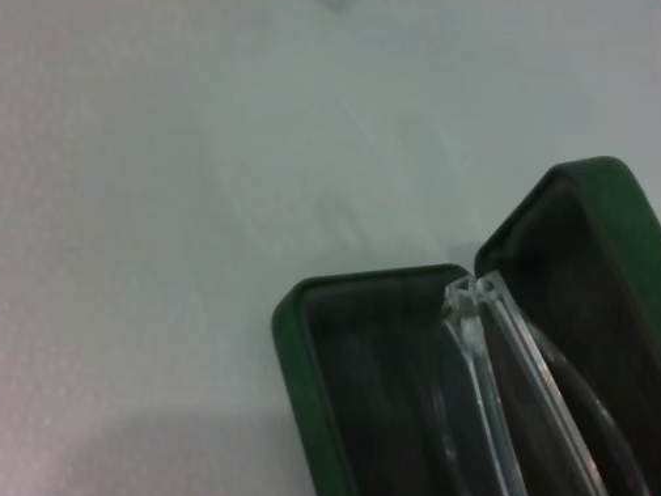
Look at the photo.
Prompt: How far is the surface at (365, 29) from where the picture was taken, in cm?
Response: 28.8 cm

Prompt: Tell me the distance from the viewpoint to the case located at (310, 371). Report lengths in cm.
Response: 18.6 cm

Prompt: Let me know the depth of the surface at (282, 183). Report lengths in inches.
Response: 9.2 in

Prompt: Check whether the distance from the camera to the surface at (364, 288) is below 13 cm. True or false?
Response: false

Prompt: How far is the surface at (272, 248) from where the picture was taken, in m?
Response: 0.222 m

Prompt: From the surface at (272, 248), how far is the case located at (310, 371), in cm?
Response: 4.7 cm

